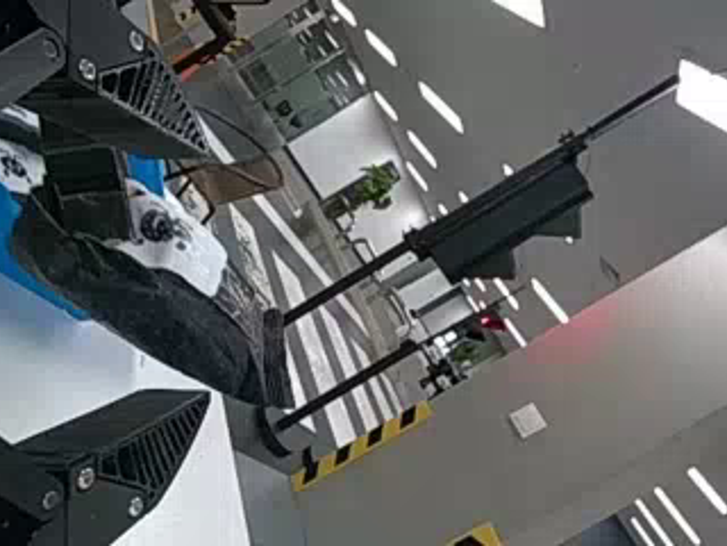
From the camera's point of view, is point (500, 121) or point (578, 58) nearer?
point (578, 58)

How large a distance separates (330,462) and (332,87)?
6.042m

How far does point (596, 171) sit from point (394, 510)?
3.016m

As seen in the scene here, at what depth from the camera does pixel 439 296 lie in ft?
33.179

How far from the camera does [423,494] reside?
7.216 feet

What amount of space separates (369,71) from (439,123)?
1.449 m

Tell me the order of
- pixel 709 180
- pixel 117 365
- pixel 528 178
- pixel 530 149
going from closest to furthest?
pixel 117 365 < pixel 528 178 < pixel 709 180 < pixel 530 149

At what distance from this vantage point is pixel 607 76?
3066 mm

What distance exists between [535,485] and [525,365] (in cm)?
55.2

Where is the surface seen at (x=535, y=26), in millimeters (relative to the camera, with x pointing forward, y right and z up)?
(3584, 1272, 1829)

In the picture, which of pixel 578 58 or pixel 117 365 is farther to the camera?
pixel 578 58

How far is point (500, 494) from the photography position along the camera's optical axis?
2.066 m

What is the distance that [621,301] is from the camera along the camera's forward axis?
2.332 m

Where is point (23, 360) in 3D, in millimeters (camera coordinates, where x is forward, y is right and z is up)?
(377, -255, -66)

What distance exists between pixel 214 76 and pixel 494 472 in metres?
7.274

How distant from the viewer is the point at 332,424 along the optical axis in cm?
360.4

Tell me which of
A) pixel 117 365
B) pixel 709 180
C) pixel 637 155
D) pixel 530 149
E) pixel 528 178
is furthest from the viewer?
pixel 530 149

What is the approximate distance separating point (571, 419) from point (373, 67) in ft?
20.096

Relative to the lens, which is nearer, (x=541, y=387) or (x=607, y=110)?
(x=541, y=387)

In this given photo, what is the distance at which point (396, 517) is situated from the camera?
7.184ft

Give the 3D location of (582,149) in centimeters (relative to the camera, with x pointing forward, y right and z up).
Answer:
(200.0, 90.7, 51.2)

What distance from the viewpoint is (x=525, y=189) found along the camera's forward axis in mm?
2060

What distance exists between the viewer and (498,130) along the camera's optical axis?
17.832 ft
